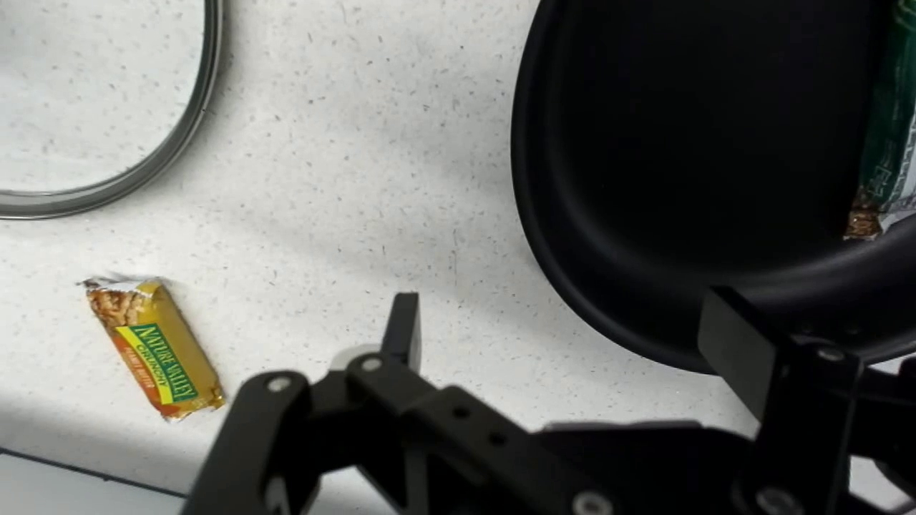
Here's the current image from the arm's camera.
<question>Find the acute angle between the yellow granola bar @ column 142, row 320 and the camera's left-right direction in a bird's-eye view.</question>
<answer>About 84°.</answer>
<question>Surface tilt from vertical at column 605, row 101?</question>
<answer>About 85°.</answer>
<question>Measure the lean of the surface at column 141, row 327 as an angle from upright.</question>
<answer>About 82°.</answer>
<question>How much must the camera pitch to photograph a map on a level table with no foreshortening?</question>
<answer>About 35°.</answer>
